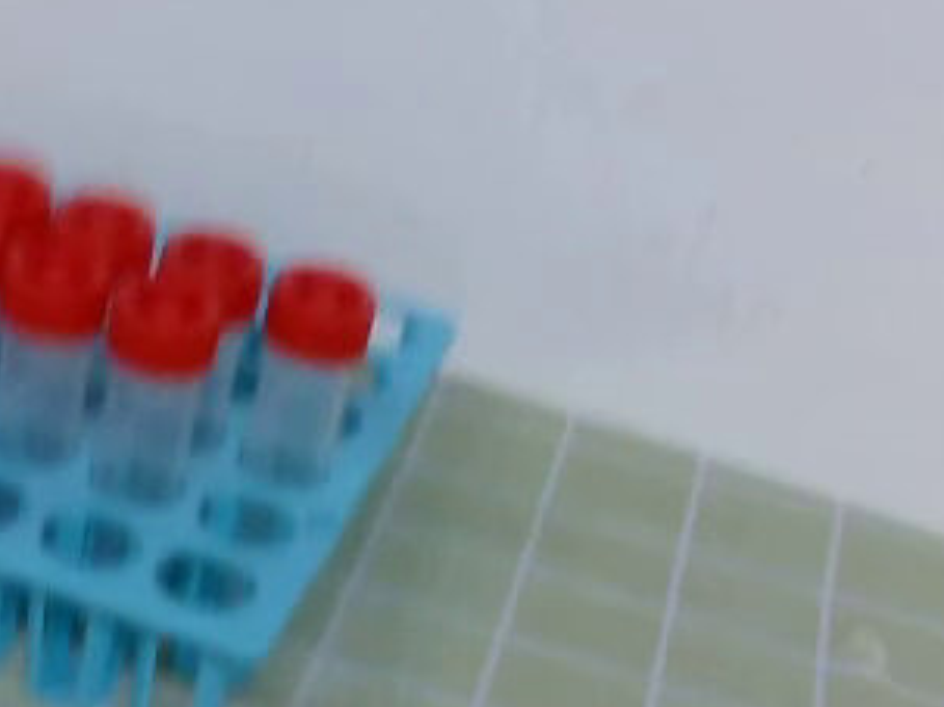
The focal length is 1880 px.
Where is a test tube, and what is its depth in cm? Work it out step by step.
Position in the image: (319, 306)
Endpoints: (289, 480), (329, 268)
Size in pixels = sqrt((329 - 289)^2 + (480 - 268)^2) = 216 px
Real size ≈ 5.9 cm
Depth = focal length * real size / size in pixels = 1880 * 5.9 / 216 = 51.4 cm
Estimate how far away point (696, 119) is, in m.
0.606
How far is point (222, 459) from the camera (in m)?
0.521
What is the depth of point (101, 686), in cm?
49.9
